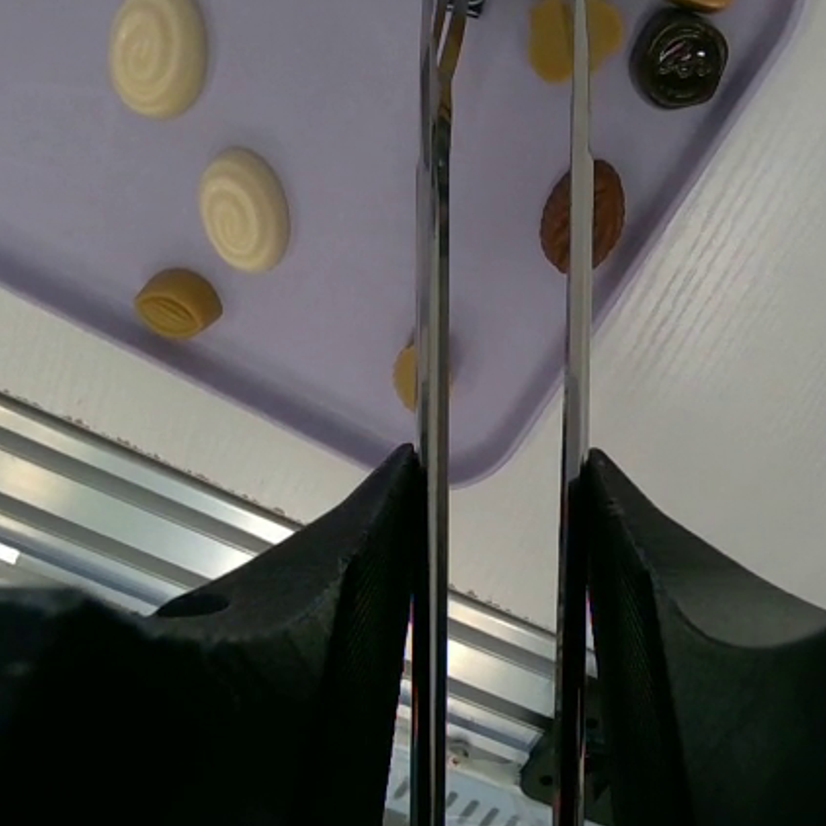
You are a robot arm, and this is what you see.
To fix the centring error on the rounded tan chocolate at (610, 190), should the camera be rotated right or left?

Right.

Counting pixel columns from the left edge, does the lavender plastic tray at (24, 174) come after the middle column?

No.

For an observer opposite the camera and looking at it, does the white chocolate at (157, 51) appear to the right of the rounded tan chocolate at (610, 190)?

Yes.

